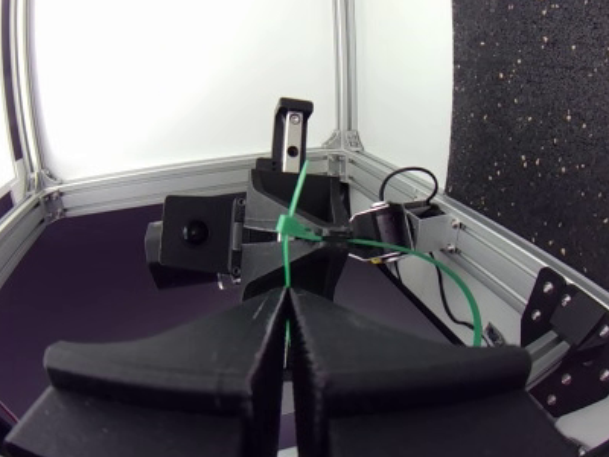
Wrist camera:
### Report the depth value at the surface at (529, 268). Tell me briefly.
Looking through the camera, the surface at (529, 268) is about 353 mm away.

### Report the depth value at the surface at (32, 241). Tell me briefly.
Looking through the camera, the surface at (32, 241) is about 560 mm away.

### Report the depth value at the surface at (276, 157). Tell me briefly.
Looking through the camera, the surface at (276, 157) is about 198 mm away.

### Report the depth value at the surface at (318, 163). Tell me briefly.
Looking through the camera, the surface at (318, 163) is about 806 mm away.

